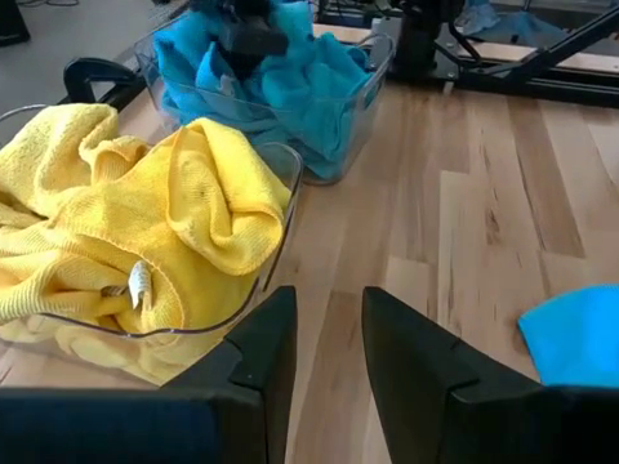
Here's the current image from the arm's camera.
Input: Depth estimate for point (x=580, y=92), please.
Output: 58.1cm
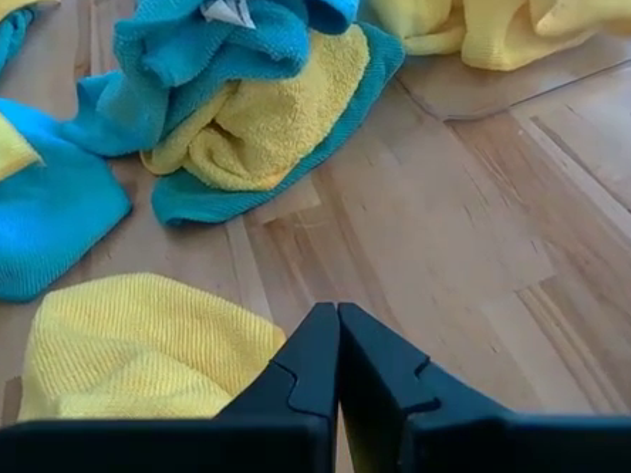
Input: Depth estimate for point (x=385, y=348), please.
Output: 7.9cm
